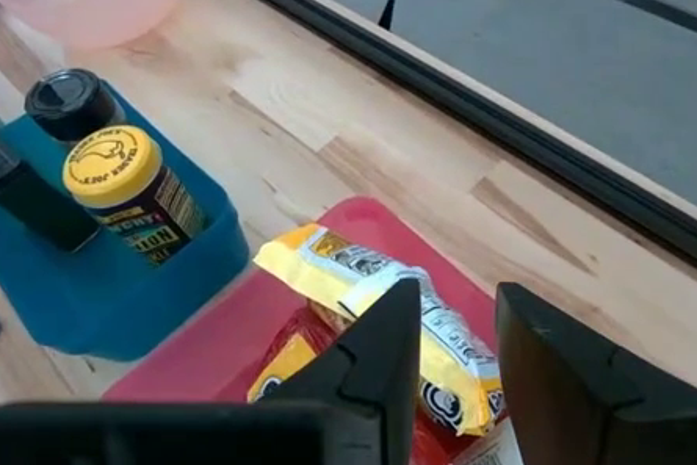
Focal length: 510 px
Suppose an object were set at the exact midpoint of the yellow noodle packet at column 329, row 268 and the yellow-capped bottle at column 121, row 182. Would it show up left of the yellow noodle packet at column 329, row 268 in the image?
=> Yes.
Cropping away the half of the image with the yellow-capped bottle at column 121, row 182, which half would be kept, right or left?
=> Right.
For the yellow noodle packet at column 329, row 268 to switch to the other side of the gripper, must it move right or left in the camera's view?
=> Right.
